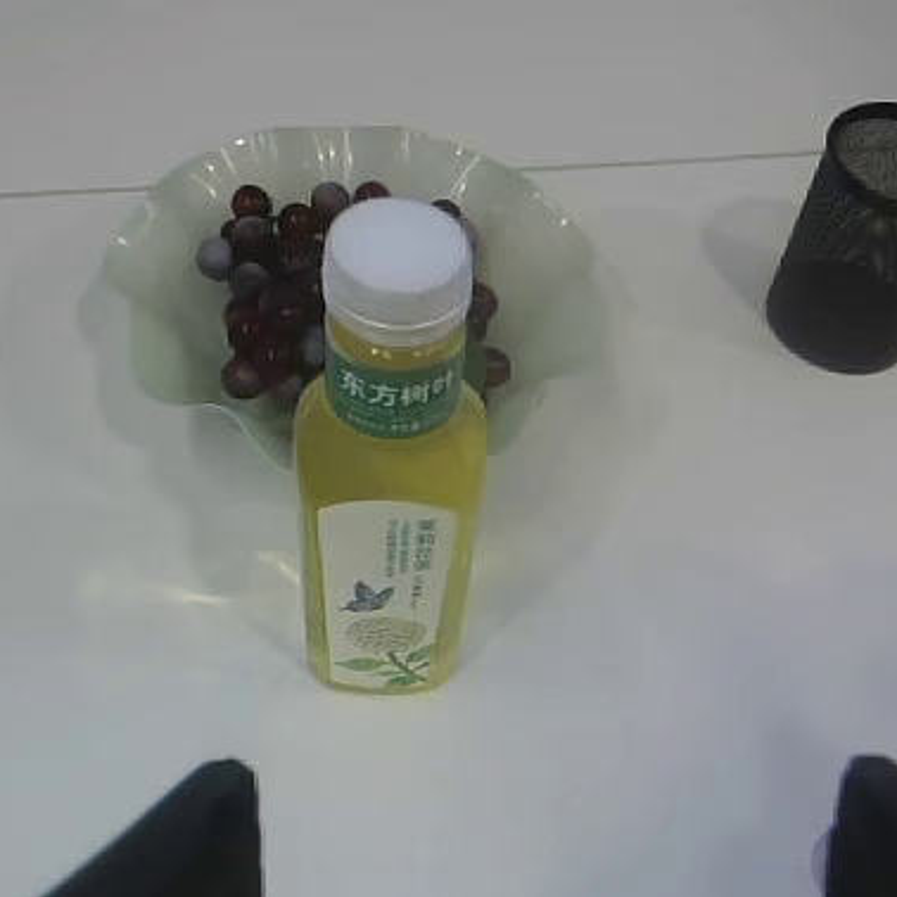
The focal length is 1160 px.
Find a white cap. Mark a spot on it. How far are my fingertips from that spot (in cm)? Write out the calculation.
Where the fingertips would meet: at (548, 838), depth: about 12.0 cm
White cap: at (395, 250), depth: about 31.2 cm
Forward = object depth - fingertip depth = 31.2 - 12.0 = 19.2 cm
Right of the fingertips: about -3.7 cm
Down from the fingertips: about -10.7 cm
Distance = sqrt(forward^2 + right^2 + down^2) = sqrt(19.2^2 + (-3.7)^2 + (-10.7)^2) = 22.3 cm
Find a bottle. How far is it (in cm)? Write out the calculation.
Pixel: (390, 433)
Opposite edges: (295, 444), (485, 444)
Size in pixels = 485 - 295 = 190 px
Actual size: about 5.9 cm
Distance from the camera = focal length * actual size / size in pixels = 1160 * 5.9 / 190 = 36.0 cm
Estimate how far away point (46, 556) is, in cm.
48.0
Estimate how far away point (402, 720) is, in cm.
45.5
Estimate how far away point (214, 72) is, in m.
0.687
